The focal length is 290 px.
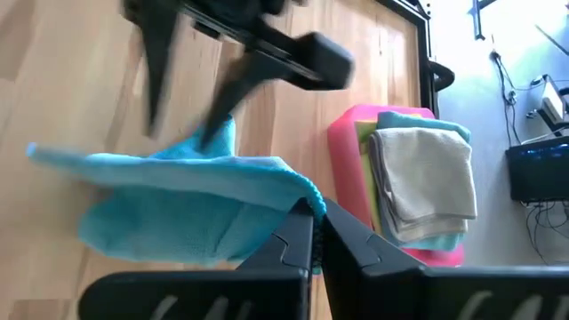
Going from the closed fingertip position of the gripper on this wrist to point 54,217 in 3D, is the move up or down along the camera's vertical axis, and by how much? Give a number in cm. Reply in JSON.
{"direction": "down", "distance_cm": 3.4}

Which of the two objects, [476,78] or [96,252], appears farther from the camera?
[476,78]

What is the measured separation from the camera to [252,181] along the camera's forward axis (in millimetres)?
123

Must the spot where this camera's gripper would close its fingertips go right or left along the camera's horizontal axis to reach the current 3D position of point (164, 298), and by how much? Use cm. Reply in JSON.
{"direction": "left", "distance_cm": 2.6}

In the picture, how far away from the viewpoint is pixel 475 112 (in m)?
2.30

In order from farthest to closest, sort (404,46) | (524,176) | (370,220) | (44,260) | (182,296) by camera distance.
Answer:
(524,176) > (404,46) > (370,220) > (44,260) > (182,296)

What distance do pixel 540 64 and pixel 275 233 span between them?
162.33 inches

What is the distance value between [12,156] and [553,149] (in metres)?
3.02

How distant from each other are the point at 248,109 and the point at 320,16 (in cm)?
23.3

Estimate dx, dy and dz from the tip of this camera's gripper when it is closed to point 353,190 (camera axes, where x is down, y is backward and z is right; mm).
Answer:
(23, -294, 83)

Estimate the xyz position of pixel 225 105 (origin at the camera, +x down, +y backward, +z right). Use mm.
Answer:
(-38, -198, -42)

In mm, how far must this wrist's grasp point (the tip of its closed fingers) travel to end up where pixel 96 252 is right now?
265

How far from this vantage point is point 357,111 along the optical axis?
405 mm

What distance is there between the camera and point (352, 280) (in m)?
0.06

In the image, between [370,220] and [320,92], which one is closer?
[370,220]

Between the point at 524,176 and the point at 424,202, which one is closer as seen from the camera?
the point at 424,202

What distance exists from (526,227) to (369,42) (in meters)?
2.72

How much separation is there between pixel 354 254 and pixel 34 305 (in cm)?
31.4

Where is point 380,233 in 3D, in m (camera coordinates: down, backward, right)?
(0.100, -0.398, 0.129)

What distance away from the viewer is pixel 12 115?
265mm

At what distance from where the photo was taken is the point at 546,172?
2.23 meters

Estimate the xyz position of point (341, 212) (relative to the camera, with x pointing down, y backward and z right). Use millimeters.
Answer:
(16, -91, 18)

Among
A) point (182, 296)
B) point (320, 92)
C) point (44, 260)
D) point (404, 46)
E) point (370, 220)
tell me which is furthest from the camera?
point (404, 46)

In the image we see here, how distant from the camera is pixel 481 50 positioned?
2545mm

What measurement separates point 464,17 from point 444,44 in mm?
519

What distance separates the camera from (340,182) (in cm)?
42.6

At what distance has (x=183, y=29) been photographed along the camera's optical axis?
36.4 centimetres
